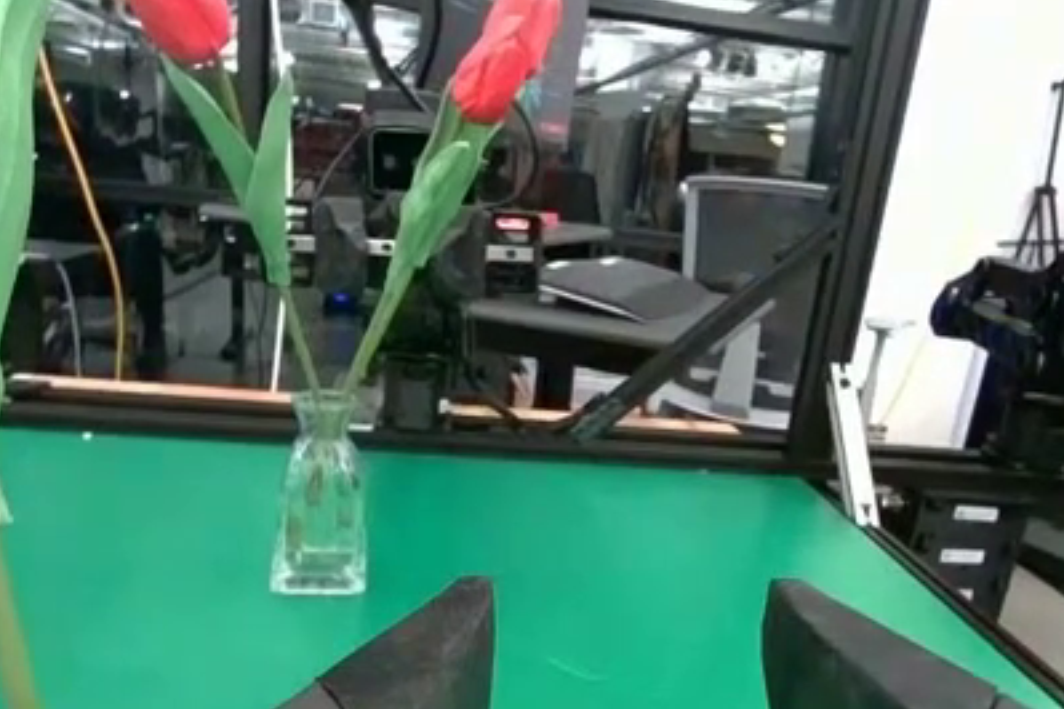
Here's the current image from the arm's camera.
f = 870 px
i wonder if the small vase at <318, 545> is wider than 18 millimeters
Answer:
Yes.
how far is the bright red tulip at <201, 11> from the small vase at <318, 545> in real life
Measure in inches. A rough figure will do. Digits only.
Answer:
11
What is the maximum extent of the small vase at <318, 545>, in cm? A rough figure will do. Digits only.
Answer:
12
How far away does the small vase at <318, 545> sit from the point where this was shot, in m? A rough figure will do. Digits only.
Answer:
0.50
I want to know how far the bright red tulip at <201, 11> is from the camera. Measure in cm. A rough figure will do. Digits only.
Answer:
33
